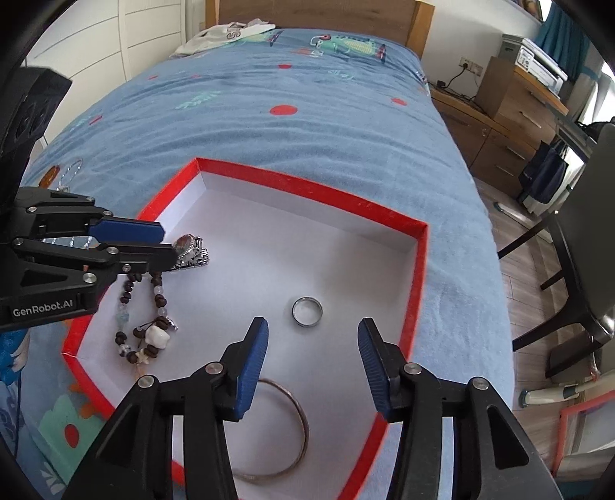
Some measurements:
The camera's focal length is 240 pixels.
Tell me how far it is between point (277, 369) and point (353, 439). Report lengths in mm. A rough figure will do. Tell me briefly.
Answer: Somewhere around 65 mm.
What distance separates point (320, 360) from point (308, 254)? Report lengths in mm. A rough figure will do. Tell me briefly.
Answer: Close to 78 mm.
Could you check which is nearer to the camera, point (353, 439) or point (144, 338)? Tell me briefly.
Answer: Point (353, 439), by the look of it.
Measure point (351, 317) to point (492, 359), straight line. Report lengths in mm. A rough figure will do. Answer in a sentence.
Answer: They're about 135 mm apart.
